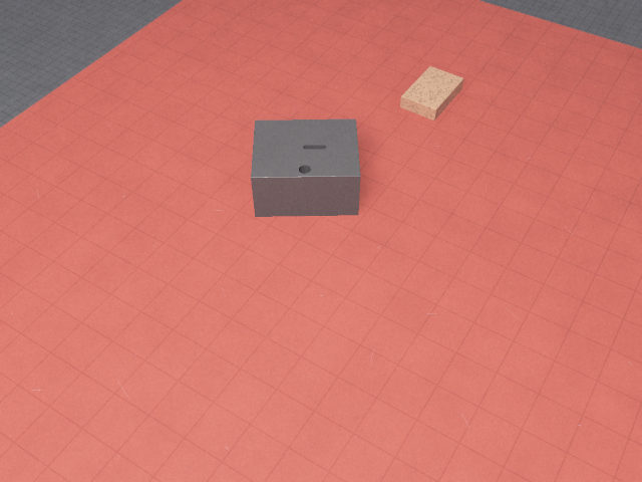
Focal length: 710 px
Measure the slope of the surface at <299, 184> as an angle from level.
Approximately 90°.

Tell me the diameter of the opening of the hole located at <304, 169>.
Approximately 16 millimeters.

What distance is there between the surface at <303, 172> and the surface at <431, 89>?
Approximately 301 millimeters.

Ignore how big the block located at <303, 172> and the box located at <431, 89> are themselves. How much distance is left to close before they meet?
Approximately 139 millimeters.

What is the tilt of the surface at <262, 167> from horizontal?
Approximately 0°.

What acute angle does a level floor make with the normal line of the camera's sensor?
Approximately 49°.

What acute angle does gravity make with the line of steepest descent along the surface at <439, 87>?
Approximately 90°.

